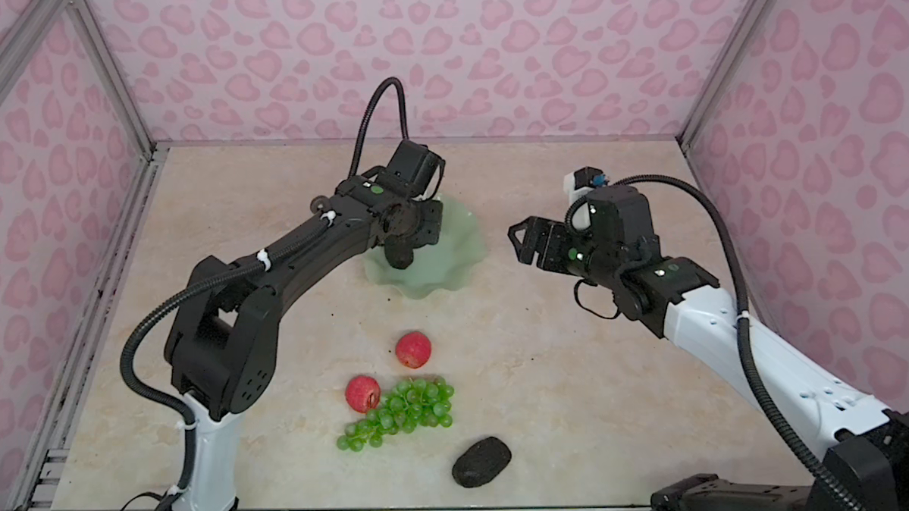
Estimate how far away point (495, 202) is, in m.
1.130
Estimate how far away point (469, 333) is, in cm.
95.3
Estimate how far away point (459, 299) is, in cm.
98.6
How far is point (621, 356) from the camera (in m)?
0.923
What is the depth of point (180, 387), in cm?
55.2
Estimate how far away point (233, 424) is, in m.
0.585
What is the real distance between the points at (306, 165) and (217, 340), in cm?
69.5
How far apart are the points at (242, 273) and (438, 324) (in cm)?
50.5
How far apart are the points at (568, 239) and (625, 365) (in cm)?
30.8
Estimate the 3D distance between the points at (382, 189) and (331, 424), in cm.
40.1
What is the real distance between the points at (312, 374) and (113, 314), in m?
0.376
